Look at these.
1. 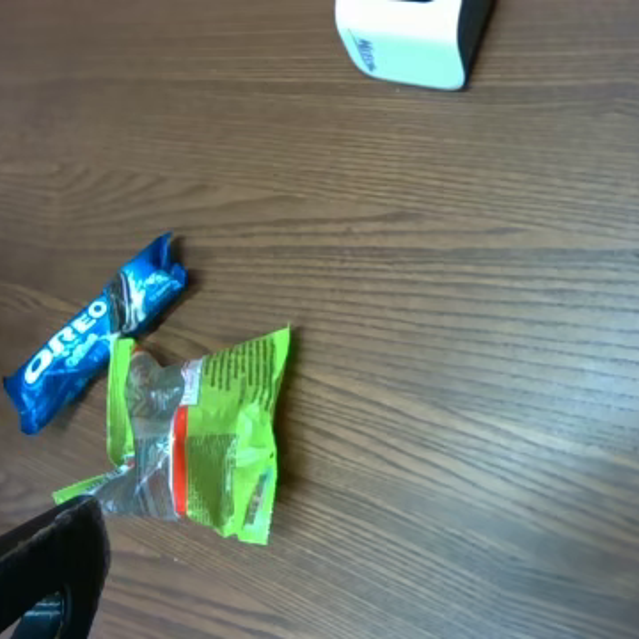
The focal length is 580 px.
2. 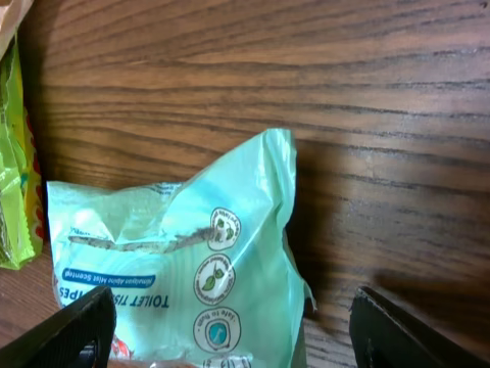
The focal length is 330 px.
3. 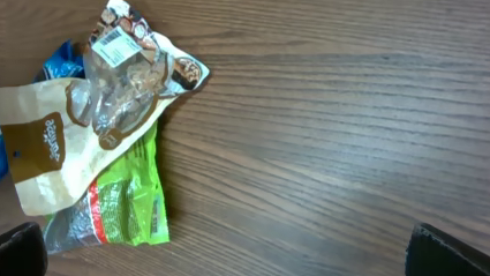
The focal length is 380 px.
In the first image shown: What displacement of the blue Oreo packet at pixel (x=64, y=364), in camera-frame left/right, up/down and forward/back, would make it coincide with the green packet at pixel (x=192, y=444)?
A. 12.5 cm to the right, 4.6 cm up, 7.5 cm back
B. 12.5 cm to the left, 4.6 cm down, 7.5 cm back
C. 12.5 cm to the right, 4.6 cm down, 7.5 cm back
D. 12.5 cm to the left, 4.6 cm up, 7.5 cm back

C

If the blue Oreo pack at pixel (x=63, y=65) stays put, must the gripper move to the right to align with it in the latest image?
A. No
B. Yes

A

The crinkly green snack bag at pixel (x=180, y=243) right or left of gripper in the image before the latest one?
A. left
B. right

A

